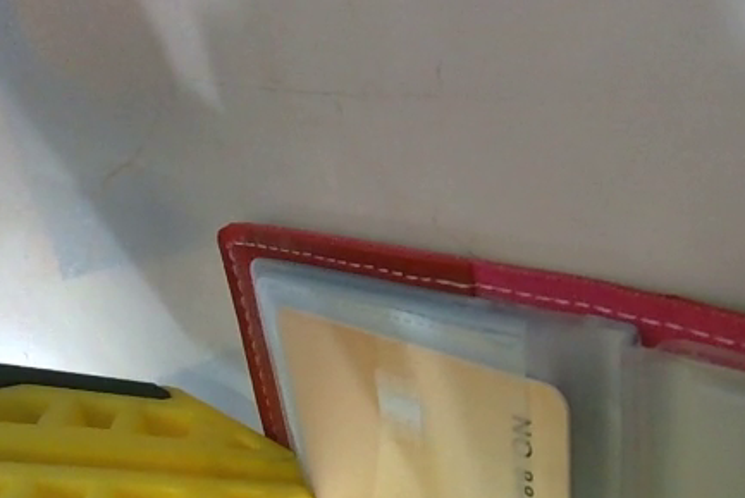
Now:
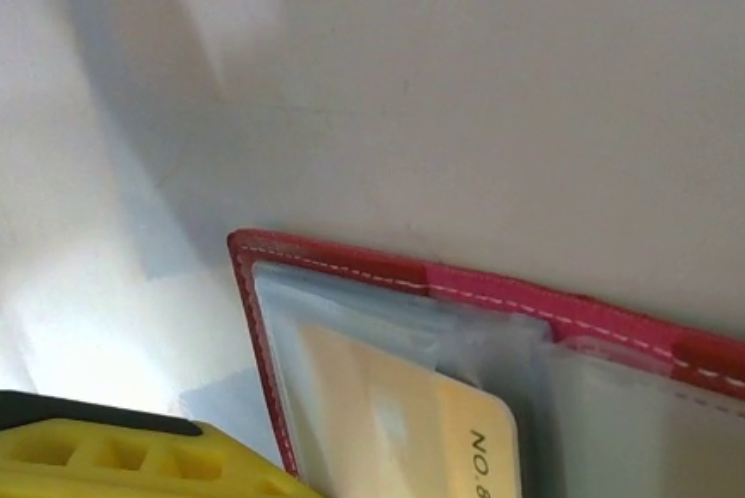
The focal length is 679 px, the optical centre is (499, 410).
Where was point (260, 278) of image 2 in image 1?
[262, 276]
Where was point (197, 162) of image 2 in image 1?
[163, 148]
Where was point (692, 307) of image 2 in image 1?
out of view
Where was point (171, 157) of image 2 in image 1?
[129, 143]
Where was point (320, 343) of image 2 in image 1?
[335, 351]
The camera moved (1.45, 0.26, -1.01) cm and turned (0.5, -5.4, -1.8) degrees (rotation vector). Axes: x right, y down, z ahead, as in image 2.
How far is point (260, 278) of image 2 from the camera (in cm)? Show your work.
In image 1: (262, 276)
Lens distortion: small
With the camera's turn undone = (262, 276) rotated by (-0.5, 5.4, 1.8) degrees = (336, 280)
Parallax in x = 336 - 260 = 76 px
Pixels from centre = 336 - 499 = -163 px
Depth = (focal length · move right - pixels from centre · move ahead) / parallax = (679 · 1.45 - (-163) · (-1.01)) / 76 = (984.55 - 164.63) / 76 = 819.92 / 76 = 10.8 cm
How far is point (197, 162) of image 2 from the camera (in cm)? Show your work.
In image 1: (163, 148)
Lens distortion: small
With the camera's turn undone = (163, 148) rotated by (-0.5, 5.4, 1.8) degrees = (248, 156)
Parallax in x = 248 - 197 = 51 px
Pixels from centre = 248 - 499 = -251 px
Depth = (focal length · move right - pixels from centre · move ahead) / parallax = (679 · 1.45 - (-251) · (-1.01)) / 51 = (984.55 - 253.51) / 51 = 731.04 / 51 = 14.3 cm
